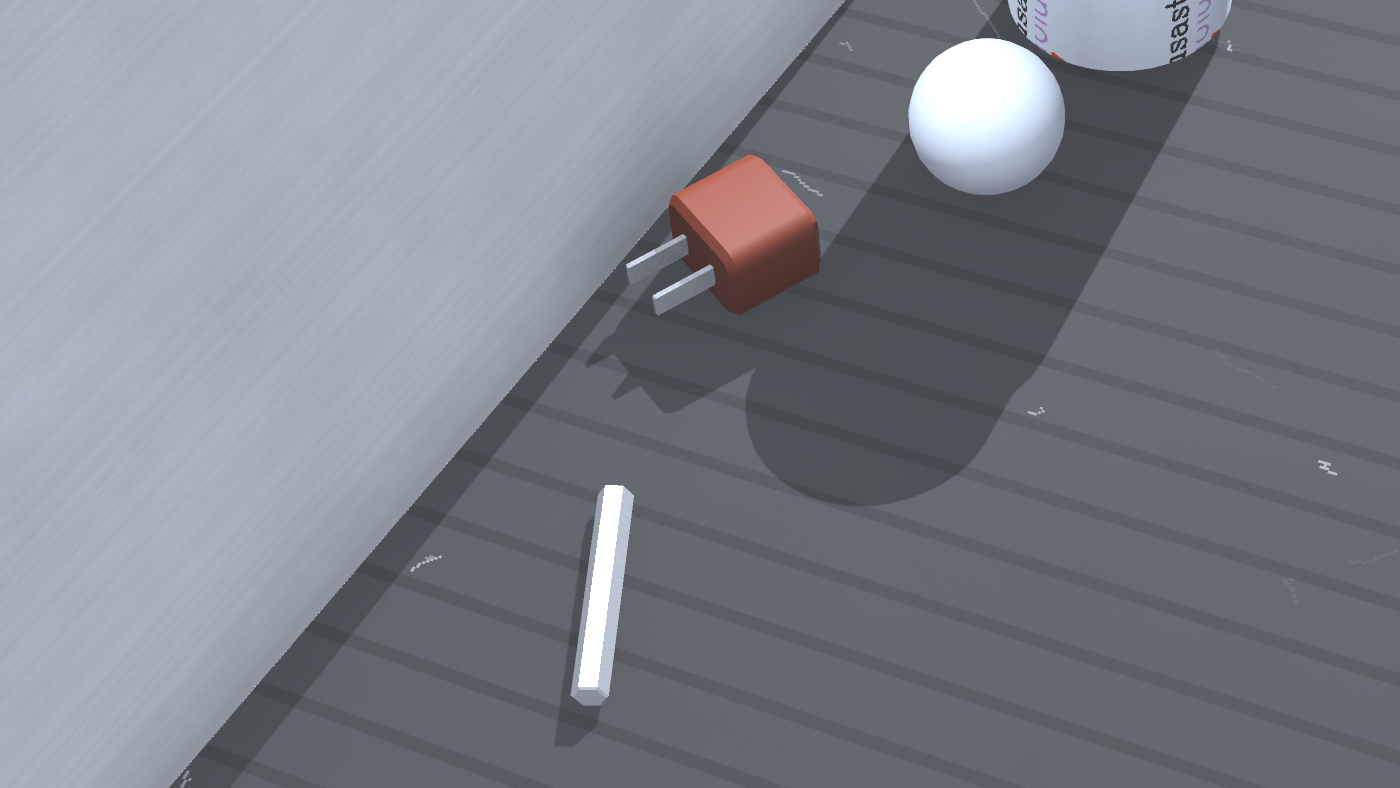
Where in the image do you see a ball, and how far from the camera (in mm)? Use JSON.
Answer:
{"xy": [986, 116], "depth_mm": 701}

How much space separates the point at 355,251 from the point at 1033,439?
17.3 cm

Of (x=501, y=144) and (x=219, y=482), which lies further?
(x=501, y=144)

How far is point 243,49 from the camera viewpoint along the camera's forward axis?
0.554 m

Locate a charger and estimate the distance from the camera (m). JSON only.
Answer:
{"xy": [735, 239], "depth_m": 0.698}

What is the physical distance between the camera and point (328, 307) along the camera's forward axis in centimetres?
61.7

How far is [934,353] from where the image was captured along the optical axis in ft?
2.296

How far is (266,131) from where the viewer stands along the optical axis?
571 mm

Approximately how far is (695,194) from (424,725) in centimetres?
15.4

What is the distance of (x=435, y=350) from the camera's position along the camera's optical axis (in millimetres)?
665

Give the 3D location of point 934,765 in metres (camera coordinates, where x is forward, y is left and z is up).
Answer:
(0.626, -0.052, -0.082)

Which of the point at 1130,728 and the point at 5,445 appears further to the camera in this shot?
the point at 1130,728

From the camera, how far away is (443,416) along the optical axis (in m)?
0.681

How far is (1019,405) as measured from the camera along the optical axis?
68.7cm

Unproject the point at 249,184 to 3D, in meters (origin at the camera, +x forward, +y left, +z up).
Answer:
(0.573, 0.091, 0.043)

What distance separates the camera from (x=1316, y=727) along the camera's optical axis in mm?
624

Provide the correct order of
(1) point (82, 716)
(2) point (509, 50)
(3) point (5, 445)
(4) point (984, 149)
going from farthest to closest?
(4) point (984, 149)
(2) point (509, 50)
(1) point (82, 716)
(3) point (5, 445)

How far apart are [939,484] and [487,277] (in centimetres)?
11.9

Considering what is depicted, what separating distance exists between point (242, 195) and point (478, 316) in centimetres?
11.2
